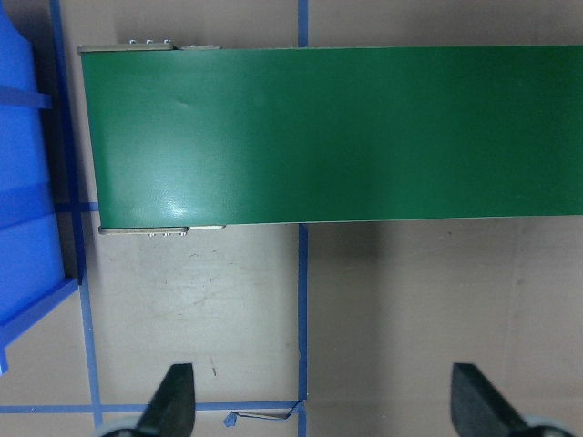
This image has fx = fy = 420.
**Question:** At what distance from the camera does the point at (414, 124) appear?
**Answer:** 14.6 inches

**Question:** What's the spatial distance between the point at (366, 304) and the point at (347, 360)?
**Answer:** 2.8 inches

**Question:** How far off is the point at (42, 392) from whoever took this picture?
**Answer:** 19.1 inches

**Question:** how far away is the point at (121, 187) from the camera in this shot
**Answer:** 14.7 inches

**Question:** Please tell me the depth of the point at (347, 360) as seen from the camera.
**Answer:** 19.3 inches

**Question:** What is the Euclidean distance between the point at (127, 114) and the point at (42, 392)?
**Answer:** 13.7 inches

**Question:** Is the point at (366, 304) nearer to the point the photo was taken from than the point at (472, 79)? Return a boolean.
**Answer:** false

